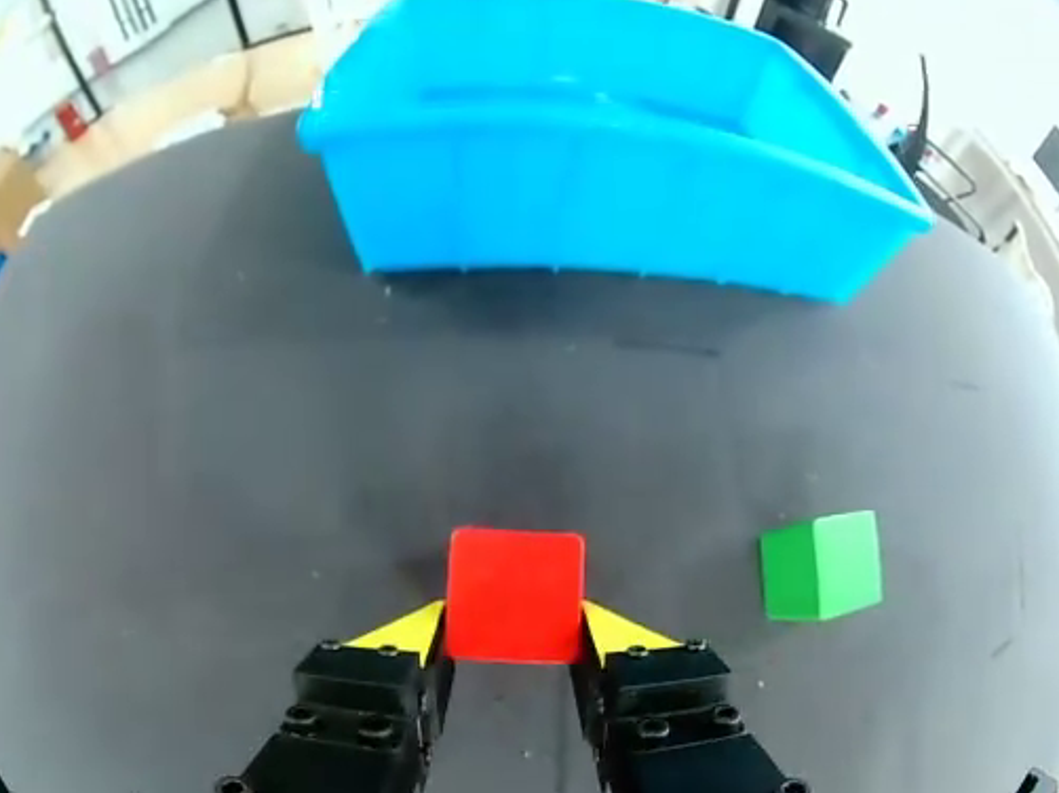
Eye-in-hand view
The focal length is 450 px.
- Before I do anything, I need to know how wide the red cube is.
(1) 34 centimetres
(2) 3 centimetres
(3) 7 centimetres
(4) 16 centimetres
- (2) 3 centimetres
- What's the camera depth reading for the desk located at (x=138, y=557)?
(1) 12 centimetres
(2) 21 centimetres
- (1) 12 centimetres
- Not the pixel distance, the real one: how far is the blue box located at (x=600, y=176) from the desk?
(1) 9 centimetres
(2) 45 centimetres
(3) 20 centimetres
- (3) 20 centimetres
